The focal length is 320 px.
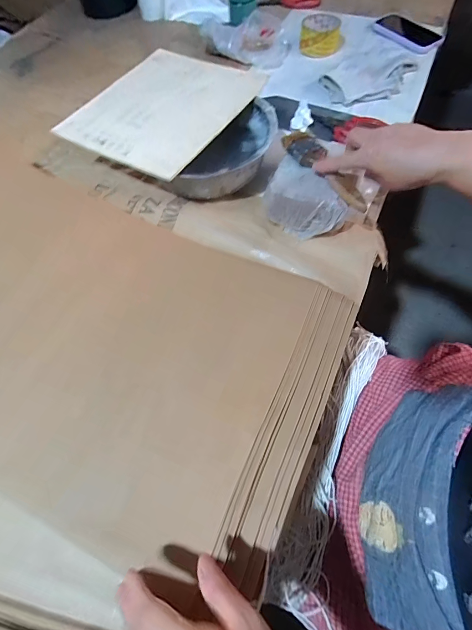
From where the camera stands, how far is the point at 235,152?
49.2 cm

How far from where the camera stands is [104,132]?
49.9 centimetres

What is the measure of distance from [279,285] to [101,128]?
1.260 feet

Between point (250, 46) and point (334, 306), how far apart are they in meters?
0.68

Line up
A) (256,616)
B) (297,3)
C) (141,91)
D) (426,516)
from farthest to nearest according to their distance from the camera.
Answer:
1. (297,3)
2. (141,91)
3. (426,516)
4. (256,616)

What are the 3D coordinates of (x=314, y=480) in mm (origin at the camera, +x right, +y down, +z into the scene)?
(109, 228, 435)

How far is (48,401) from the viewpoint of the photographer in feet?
1.27

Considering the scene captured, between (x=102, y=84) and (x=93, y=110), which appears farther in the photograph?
(x=102, y=84)

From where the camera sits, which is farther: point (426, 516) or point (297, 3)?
point (297, 3)

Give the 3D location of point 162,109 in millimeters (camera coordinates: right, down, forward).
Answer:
(-120, -335, 516)

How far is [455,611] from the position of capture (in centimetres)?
24.6

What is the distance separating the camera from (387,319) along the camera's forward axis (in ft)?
3.74

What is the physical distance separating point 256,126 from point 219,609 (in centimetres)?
59.7

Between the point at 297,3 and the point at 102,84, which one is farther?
the point at 297,3

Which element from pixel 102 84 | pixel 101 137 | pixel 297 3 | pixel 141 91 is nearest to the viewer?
pixel 101 137

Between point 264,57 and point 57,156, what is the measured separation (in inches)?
20.04

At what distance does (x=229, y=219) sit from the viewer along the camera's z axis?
49.1cm

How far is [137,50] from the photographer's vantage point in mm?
841

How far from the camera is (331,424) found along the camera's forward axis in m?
0.46

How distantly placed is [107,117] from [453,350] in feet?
2.14

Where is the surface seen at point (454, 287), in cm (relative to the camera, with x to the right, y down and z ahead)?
(80.7, -10.1, 116.7)

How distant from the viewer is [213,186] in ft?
1.54

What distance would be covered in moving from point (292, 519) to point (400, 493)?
16.7 centimetres
